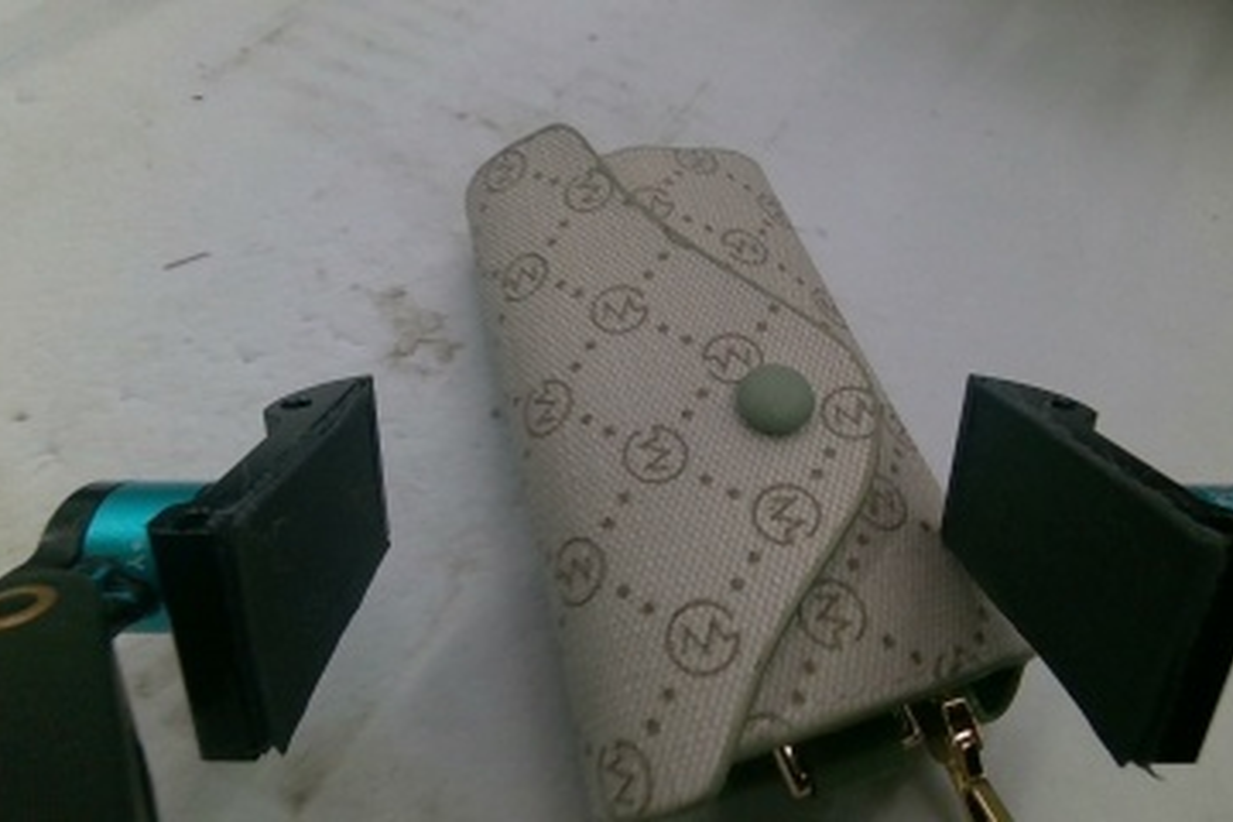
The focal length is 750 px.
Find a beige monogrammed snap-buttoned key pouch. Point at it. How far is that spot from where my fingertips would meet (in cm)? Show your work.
Where the fingertips would meet: at (663, 460), depth ≈ 11.4 cm
Beige monogrammed snap-buttoned key pouch: at (772, 611), depth ≈ 8.7 cm
Ahead = object depth - fingertip depth = 8.7 - 11.4 = -2.7 cm
Right of the fingertips ≈ 1.1 cm
Down from the fingertips ≈ 1.6 cm
Straight-line distance = √(ahead² + right² + down²) = √((-2.7)² + 1.1² + 1.6²) = 3.3 cm
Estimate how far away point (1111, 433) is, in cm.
14.4
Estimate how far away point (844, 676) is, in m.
0.090
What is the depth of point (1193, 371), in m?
0.155
